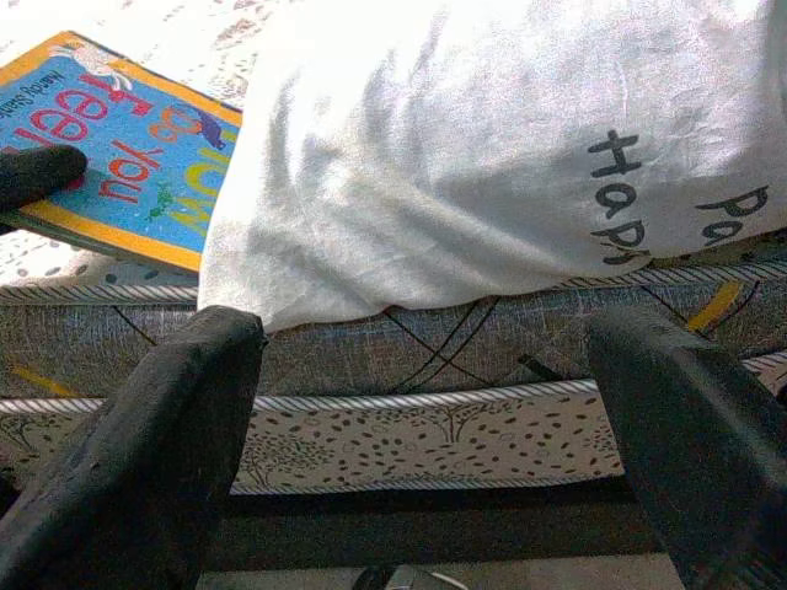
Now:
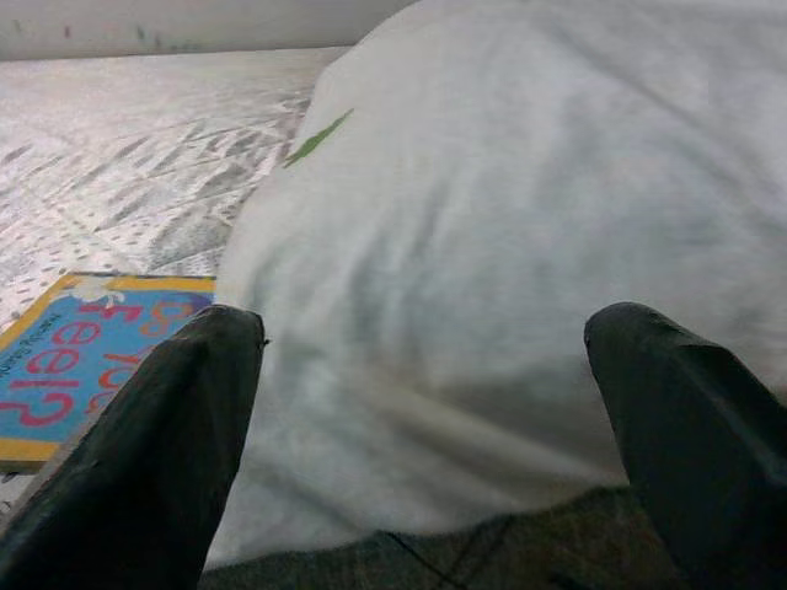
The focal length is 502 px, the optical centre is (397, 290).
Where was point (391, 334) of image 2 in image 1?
[397, 136]
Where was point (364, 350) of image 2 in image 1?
[375, 151]
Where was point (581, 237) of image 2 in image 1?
[561, 47]
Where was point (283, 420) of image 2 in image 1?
[307, 211]
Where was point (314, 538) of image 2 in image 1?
[332, 311]
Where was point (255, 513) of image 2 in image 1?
[285, 287]
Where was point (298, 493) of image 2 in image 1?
[319, 272]
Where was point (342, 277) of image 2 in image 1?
[356, 88]
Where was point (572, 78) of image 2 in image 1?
out of view
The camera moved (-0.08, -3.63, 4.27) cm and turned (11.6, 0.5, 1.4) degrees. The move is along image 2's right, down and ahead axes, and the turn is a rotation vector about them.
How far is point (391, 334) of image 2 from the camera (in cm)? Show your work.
Match in image 1: (397, 136)
Lens distortion: small
Corrected for the turn = (397, 136) rotated by (-11.6, -0.5, -1.4) degrees = (390, 242)
Shift in y = 242 − 334 = -92 px
Pixels from centre = 242 − 290 = -48 px
Depth = (focal length × move down − pixels from centre × move ahead) / shift = (502 × (-3.63) − (-48) × 4.27) / (-92) = (-1822.26 − (-204.96)) / (-92) = -1617.3 / (-92) = 17.6 cm
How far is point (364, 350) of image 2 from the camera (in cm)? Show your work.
Match in image 1: (375, 151)
Lens distortion: small
Corrected for the turn = (375, 151) rotated by (-11.6, -0.5, -1.4) degrees = (369, 257)
Shift in y = 257 − 350 = -93 px
Pixels from centre = 257 − 290 = -33 px
Depth = (focal length × move down − pixels from centre × move ahead) / shift = (502 × (-3.63) − (-33) × 4.27) / (-93) = (-1822.26 − (-140.91)) / (-93) = -1681.35 / (-93) = 18.1 cm
